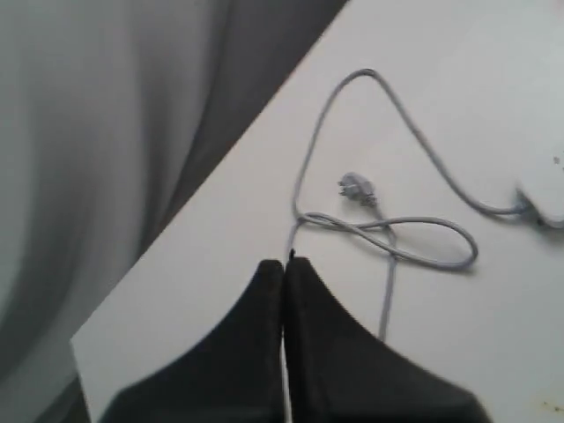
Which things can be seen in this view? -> grey cord with connectors, white surface, dark gripper, blurry grey shape
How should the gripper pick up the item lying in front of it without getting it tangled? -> Grasp it gently near a free end and lift slowly so the loops can come undone.
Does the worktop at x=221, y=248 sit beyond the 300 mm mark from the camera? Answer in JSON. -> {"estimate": true}
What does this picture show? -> A loosely looped grey cord lies on a white surface, with a dark gripper in the foreground and a blurry grey shape at the left.
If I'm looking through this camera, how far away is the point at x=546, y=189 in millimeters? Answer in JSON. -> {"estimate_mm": 437}
